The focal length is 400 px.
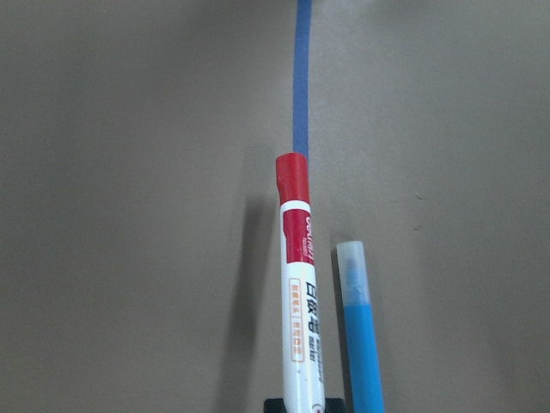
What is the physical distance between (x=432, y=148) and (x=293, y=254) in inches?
5.97

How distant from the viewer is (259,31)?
0.879 ft

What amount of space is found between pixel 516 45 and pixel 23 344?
385 mm

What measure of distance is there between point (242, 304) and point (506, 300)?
0.164 meters

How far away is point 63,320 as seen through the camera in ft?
0.643

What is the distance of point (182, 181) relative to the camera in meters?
0.228

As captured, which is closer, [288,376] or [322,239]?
[288,376]

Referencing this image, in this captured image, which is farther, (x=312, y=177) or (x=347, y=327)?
(x=312, y=177)

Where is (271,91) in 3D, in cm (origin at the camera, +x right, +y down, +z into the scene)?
(-0.2, -7.5, 25.7)

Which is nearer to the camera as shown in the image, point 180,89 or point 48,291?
point 48,291

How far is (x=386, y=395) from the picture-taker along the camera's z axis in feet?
0.708

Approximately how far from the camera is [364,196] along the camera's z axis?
0.814 ft

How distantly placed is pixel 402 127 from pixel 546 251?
4.94 inches

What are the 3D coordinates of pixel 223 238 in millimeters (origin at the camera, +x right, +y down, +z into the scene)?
(-29, 17, 223)

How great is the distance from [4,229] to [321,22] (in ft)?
0.768

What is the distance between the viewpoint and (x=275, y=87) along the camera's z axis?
0.258 meters

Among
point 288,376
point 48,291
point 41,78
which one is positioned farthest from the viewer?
point 41,78

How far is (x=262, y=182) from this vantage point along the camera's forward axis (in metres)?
0.237

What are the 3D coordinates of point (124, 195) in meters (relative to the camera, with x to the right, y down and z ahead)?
(-0.083, -0.007, 0.219)

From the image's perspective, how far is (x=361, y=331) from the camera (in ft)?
0.693

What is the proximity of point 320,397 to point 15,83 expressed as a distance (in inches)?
9.09

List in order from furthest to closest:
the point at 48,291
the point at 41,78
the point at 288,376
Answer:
the point at 41,78 > the point at 48,291 > the point at 288,376

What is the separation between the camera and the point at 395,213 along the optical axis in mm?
249
